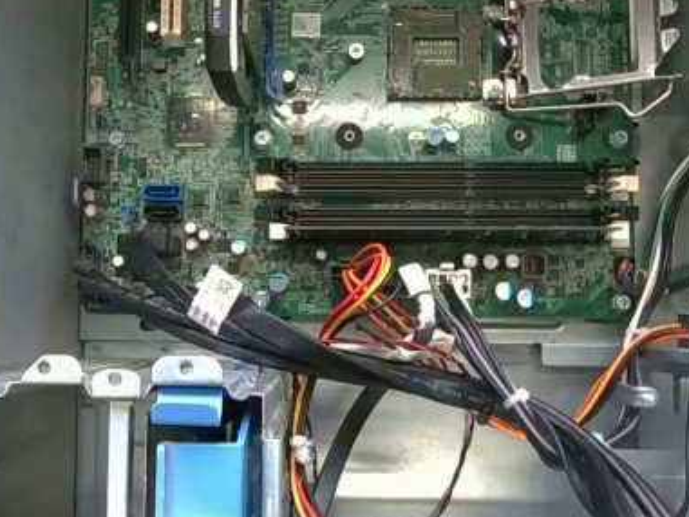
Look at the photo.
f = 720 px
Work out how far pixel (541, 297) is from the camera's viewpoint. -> It's 32.0 cm away.
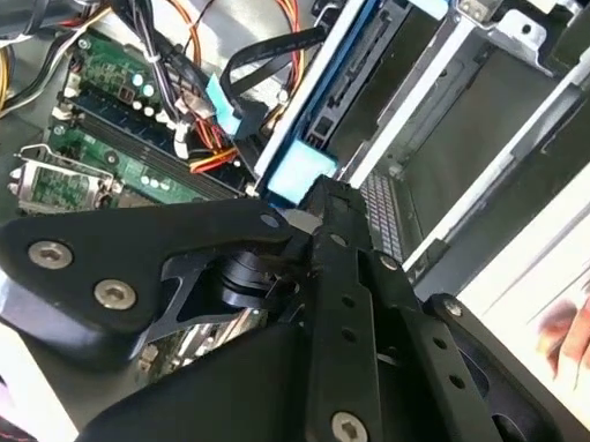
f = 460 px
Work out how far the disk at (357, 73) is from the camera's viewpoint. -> It's 18.1 cm away.
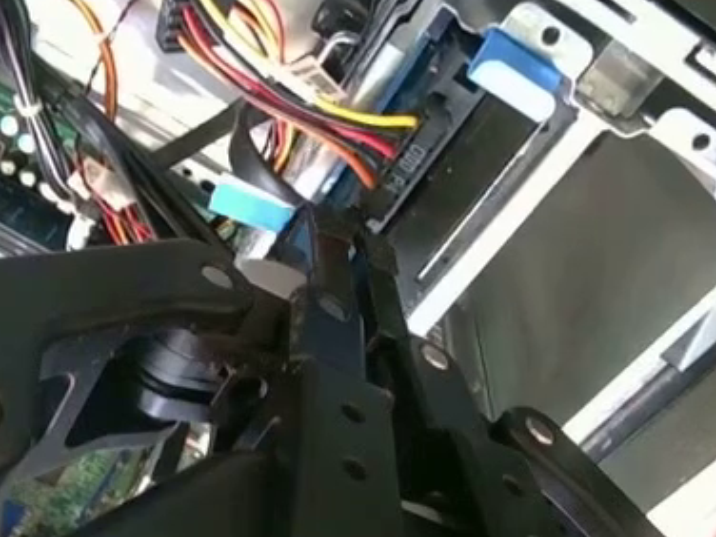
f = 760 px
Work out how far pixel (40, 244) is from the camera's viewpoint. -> It's 29.1 cm away.
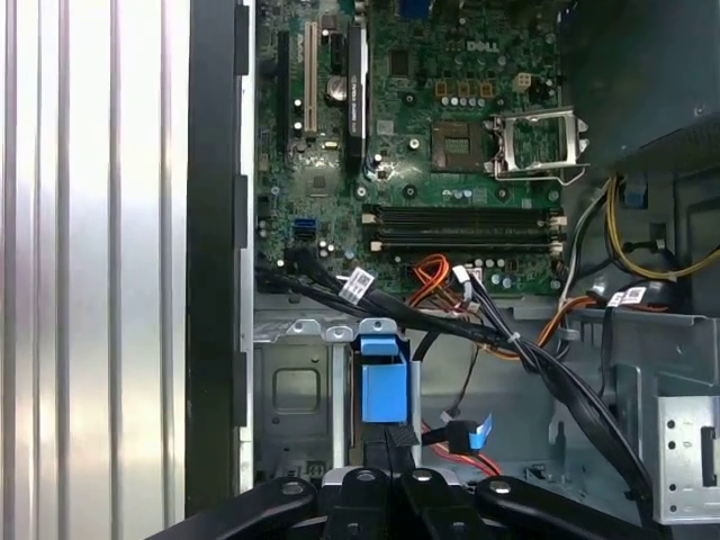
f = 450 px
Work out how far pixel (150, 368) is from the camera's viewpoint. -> It's 35.6 cm away.
